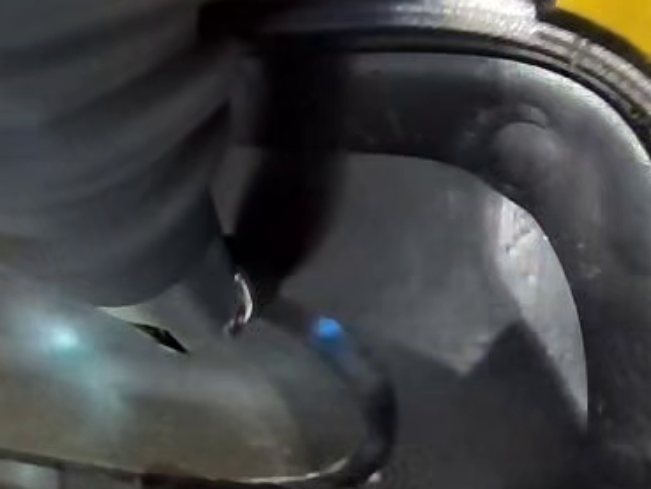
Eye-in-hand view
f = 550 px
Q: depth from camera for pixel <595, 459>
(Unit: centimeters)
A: about 8.3 cm
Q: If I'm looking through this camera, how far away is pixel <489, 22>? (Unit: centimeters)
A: about 7.1 cm
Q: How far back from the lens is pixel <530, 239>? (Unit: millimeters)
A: about 85 mm
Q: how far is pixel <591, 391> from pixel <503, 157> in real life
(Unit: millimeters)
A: about 38 mm
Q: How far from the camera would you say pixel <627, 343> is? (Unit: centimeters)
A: about 7.7 cm
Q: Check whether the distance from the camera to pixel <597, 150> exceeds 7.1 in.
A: no
